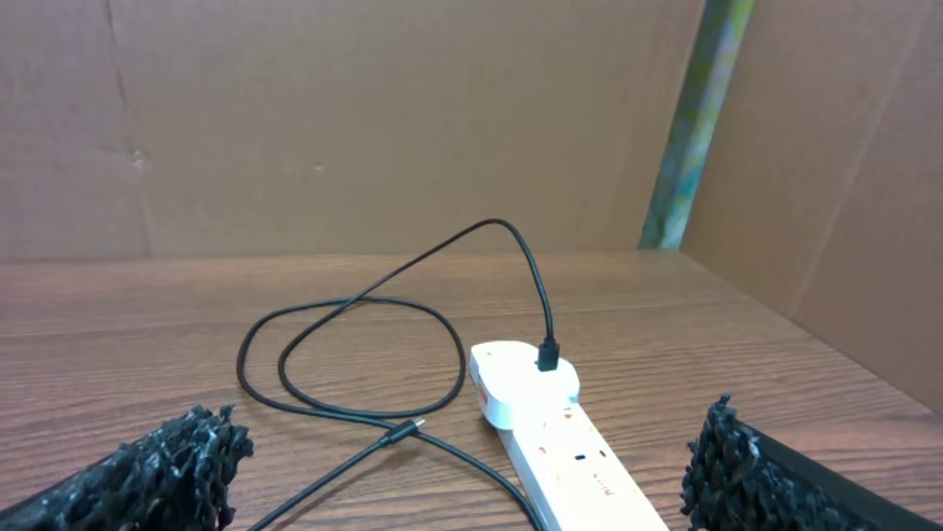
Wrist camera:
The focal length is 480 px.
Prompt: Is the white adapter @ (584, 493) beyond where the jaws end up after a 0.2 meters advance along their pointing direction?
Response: No

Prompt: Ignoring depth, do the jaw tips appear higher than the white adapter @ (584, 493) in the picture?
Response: Yes

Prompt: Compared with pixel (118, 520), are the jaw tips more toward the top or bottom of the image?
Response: Top

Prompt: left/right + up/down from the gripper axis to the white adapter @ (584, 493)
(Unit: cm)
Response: 6.8 centimeters right; 16.8 centimeters down

